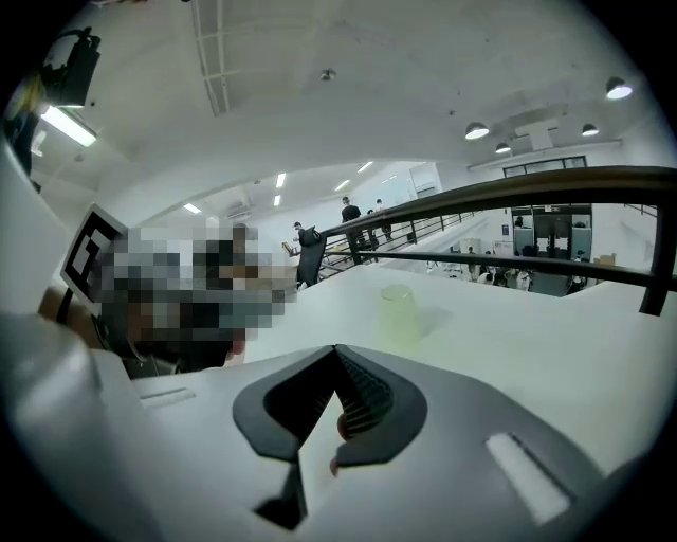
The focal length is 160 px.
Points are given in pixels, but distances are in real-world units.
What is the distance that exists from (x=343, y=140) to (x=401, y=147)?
1529 mm

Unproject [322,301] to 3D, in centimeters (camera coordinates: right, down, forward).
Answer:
(-5.7, 12.2, 58.5)

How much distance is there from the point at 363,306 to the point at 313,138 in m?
2.892

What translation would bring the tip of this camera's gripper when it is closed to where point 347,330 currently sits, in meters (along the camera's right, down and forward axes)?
(0.031, 0.099, 0.267)

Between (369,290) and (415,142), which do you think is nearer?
(369,290)

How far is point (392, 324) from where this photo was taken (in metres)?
0.276

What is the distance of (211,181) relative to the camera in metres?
1.806

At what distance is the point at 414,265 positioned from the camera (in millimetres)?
3368

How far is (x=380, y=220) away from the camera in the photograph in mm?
768

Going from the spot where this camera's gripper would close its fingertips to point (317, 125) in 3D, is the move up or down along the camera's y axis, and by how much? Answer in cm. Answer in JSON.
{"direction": "up", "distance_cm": 240.2}

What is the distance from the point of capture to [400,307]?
0.858 ft

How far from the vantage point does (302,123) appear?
198.5cm

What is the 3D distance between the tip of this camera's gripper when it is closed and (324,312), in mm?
400

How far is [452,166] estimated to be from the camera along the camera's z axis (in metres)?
4.213

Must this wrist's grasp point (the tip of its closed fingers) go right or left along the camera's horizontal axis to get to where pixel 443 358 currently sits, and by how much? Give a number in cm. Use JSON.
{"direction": "right", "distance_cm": 18.1}

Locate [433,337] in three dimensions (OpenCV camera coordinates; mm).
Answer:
(182, 131, 264)

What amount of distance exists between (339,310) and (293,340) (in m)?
0.159

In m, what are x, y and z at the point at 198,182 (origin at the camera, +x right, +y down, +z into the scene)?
(-2.022, -1.249, 1.713)

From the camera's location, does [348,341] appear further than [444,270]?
No

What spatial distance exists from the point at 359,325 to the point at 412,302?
0.513 ft

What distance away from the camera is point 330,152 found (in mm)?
2464

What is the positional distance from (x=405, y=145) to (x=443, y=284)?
4066 millimetres

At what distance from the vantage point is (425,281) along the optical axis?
467 mm

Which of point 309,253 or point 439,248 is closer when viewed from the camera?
point 309,253

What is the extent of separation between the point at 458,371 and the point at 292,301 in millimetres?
619

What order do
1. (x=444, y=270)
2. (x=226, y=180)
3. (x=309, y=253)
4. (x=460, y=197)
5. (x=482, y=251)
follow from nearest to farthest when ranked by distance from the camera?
(x=460, y=197)
(x=309, y=253)
(x=226, y=180)
(x=444, y=270)
(x=482, y=251)

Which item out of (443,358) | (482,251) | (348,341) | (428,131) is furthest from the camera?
(482,251)
